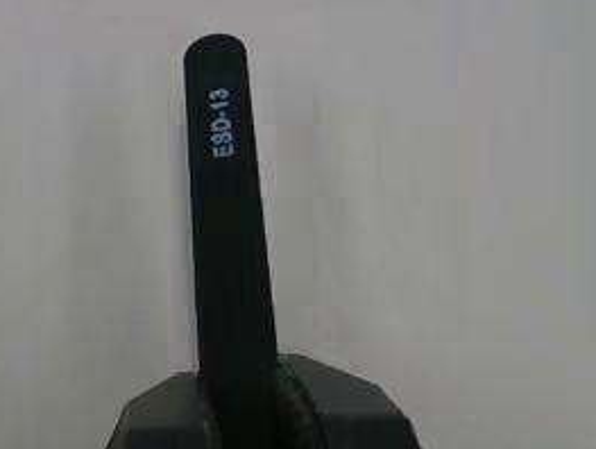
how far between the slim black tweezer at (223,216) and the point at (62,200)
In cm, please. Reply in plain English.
From the slim black tweezer at (223,216) to the point at (62,200) it is 4.6 centimeters.

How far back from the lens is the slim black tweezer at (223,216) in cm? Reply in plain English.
From the viewpoint of this photo, the slim black tweezer at (223,216) is 10.3 centimeters away.

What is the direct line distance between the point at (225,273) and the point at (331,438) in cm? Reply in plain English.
The 3D distance between the point at (225,273) and the point at (331,438) comes to 3.1 centimeters.

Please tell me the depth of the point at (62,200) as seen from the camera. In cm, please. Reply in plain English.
The point at (62,200) has a depth from the camera of 14.0 centimeters.

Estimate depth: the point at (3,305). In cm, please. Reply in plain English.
From the look of it, the point at (3,305) is 12.8 centimeters from the camera.

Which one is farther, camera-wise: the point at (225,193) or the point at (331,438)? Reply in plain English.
When the point at (225,193) and the point at (331,438) are compared by camera distance, the farther is the point at (225,193).

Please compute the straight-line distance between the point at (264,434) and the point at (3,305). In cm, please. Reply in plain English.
The actual distance between the point at (264,434) and the point at (3,305) is close to 5.8 centimeters.

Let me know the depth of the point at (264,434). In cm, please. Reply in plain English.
The point at (264,434) sits 8.7 centimeters from the camera.

